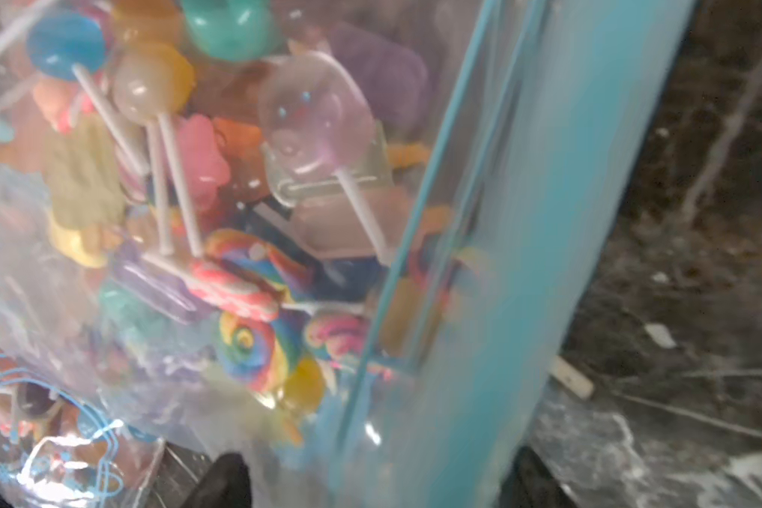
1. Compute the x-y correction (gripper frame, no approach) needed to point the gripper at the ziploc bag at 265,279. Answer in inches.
0.9 inches left, 1.0 inches up
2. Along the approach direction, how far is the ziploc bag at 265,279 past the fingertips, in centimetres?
2.4 centimetres
